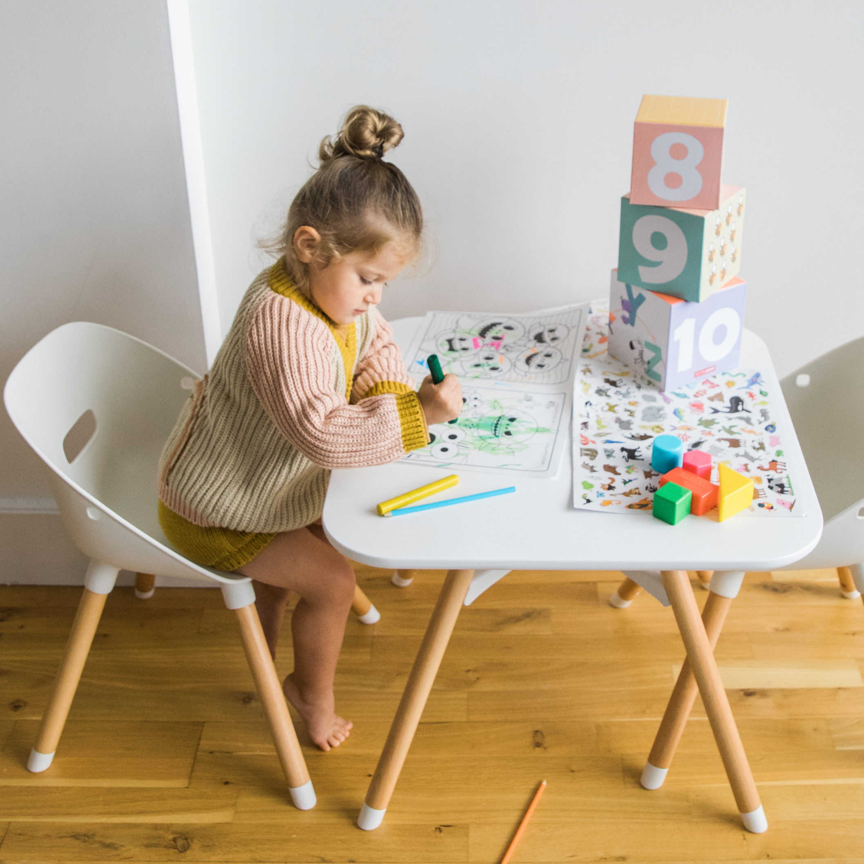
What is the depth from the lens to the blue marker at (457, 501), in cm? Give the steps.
Edge pixels: (386, 515), (515, 488)
Actual size across the line of sight ≈ 16.1 cm
Apparent size = √((515 − 386)² + (515 − 488)²) = 132 px
Focal length ≈ 900 px
Depth = focal length × actual size ÷ apparent size = 900 × 16.1 ÷ 132 = 109.8 cm
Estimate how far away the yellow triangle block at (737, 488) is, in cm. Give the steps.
Edge pixels: (723, 463), (722, 521)
Actual size across the line of sight ≈ 6.9 cm
Apparent size = √((723 − 722)² + (521 − 463)²) = 58 px
Depth = focal length × actual size ÷ apparent size = 900 × 6.9 ÷ 58 = 107.1 cm
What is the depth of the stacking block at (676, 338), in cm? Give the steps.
Edge pixels: (608, 328), (742, 328)
Actual size across the line of sight ≈ 19.8 cm
Apparent size = 742 − 608 = 134 px
Depth = focal length × actual size ÷ apparent size = 900 × 19.8 ÷ 134 = 133.0 cm
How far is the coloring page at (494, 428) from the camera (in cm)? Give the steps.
Edge pixels: (412, 451), (550, 467)
Actual size across the line of sight ≈ 19.1 cm
Apparent size = √((550 − 412)² + (467 − 451)²) = 139 px
Depth = focal length × actual size ÷ apparent size = 900 × 19.1 ÷ 139 = 123.7 cm
